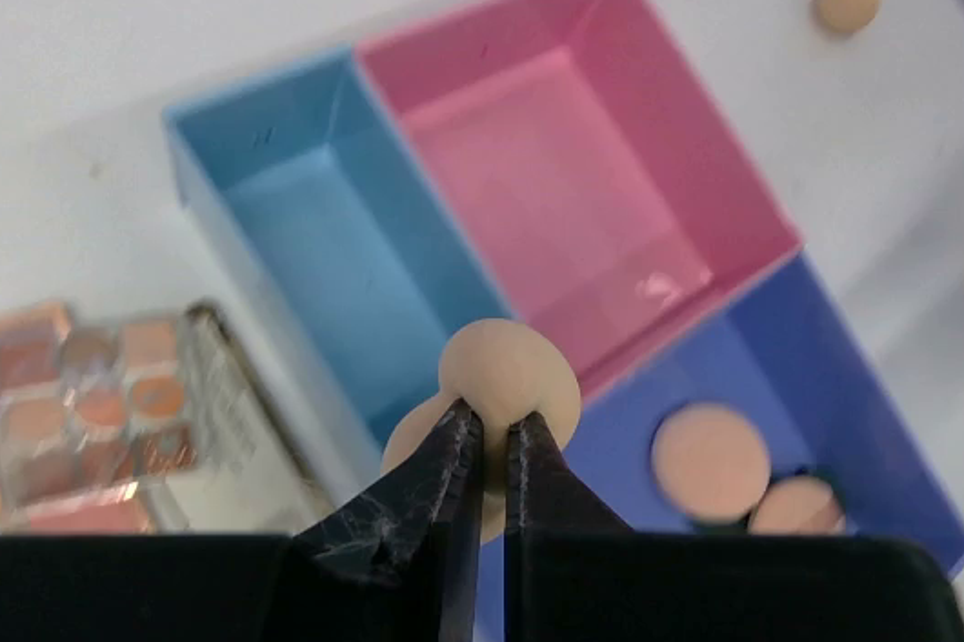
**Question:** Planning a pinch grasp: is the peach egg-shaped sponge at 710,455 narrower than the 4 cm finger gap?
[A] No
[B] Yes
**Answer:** A

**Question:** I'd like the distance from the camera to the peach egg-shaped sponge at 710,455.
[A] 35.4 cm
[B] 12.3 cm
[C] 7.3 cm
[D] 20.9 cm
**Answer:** A

